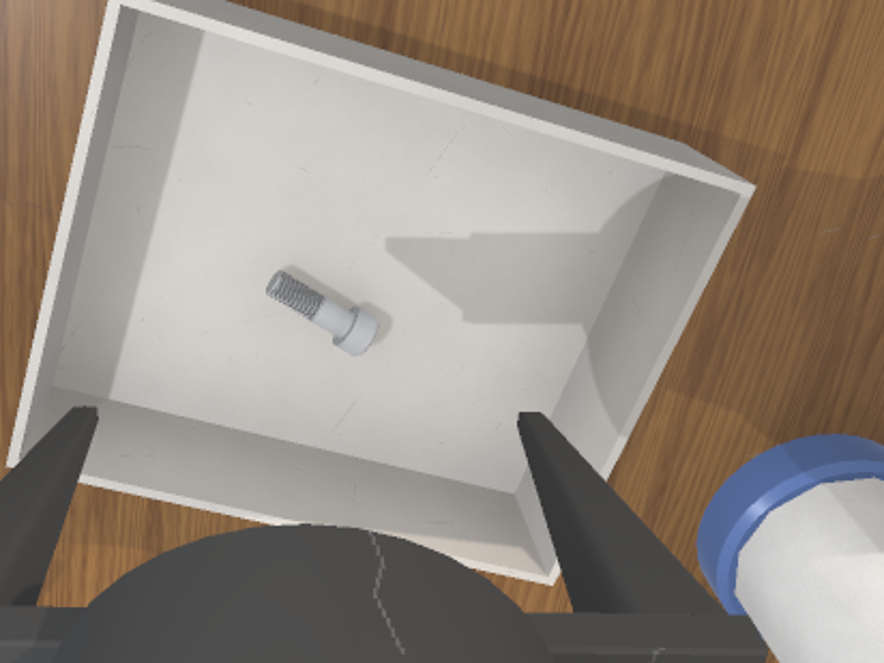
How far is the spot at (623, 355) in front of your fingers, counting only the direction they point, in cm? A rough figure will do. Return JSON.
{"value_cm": 11}
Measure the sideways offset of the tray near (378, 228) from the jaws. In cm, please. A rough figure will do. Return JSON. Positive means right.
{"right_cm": 2}
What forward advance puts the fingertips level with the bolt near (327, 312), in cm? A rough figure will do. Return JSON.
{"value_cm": 12}
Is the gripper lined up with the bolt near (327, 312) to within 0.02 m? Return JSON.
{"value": false}
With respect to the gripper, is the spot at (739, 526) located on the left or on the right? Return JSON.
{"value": "right"}
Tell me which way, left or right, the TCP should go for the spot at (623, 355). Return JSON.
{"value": "right"}
